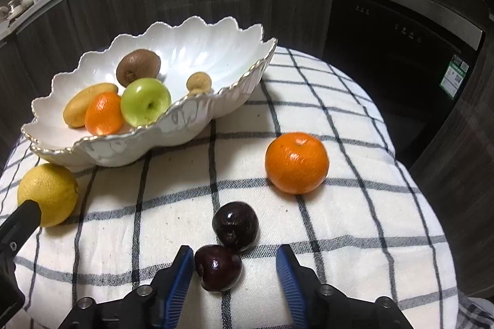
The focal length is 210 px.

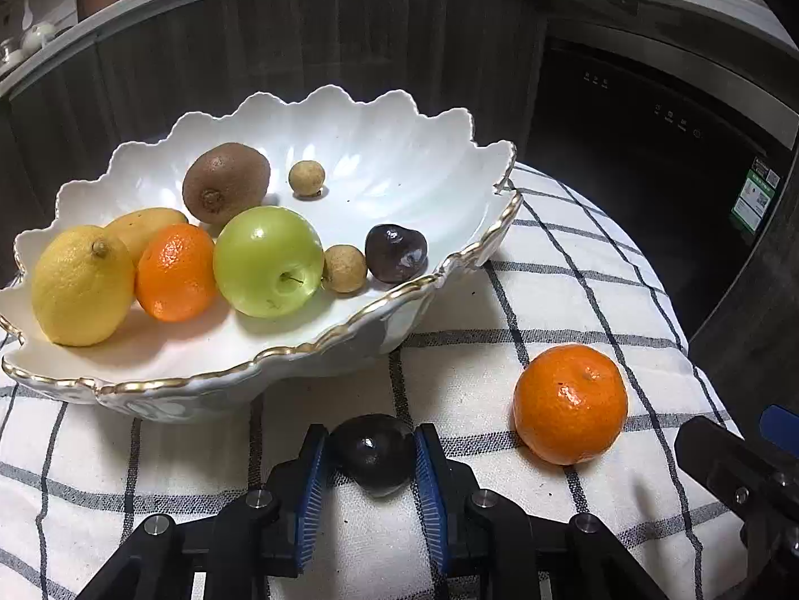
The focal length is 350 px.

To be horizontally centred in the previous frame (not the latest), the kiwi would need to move right.
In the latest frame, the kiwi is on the left.
